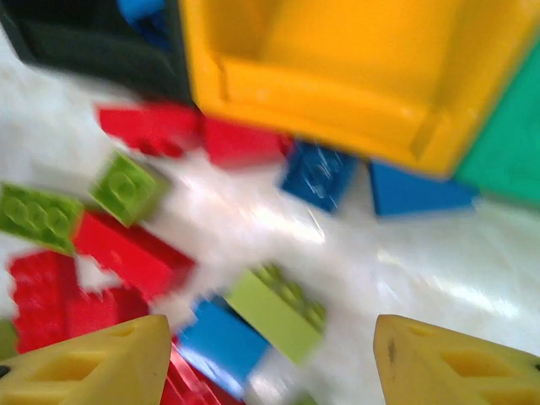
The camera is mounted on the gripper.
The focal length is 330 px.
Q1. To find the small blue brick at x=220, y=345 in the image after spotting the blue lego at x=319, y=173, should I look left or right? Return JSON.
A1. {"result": "left"}

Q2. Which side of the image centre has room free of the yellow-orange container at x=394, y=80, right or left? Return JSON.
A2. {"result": "left"}

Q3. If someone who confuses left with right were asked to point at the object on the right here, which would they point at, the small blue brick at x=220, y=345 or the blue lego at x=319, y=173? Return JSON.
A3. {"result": "the small blue brick"}

